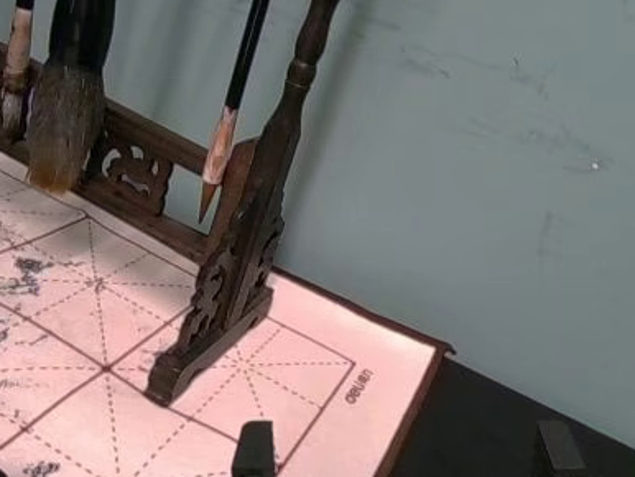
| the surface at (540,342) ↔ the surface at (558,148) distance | 12.9 cm |
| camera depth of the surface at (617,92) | 35.7 cm |
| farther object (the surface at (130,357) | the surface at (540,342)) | The surface at (540,342) |
